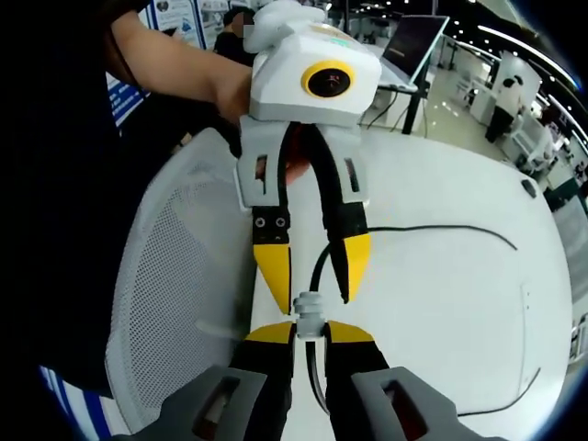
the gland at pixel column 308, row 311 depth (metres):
0.11
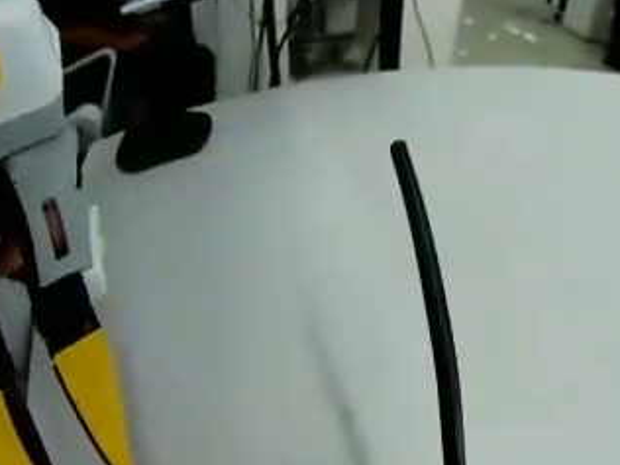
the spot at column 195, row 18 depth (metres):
1.44
